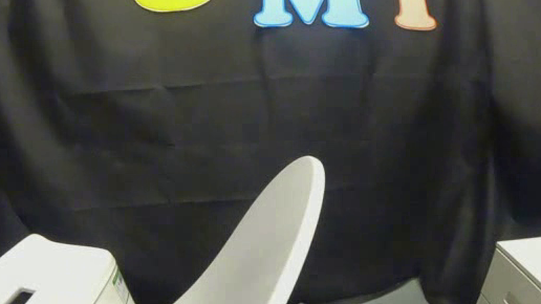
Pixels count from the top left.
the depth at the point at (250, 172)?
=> 1055 mm
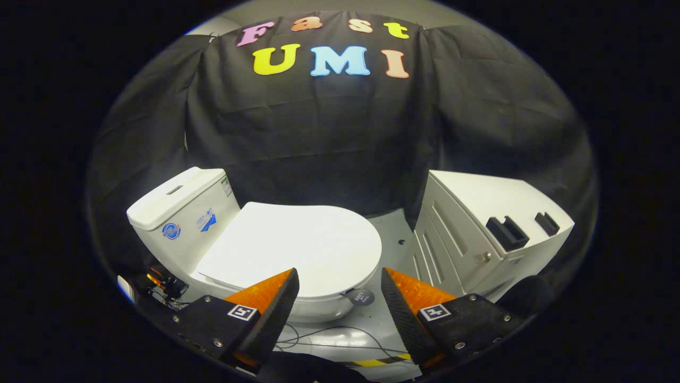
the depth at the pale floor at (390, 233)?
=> 1215 mm
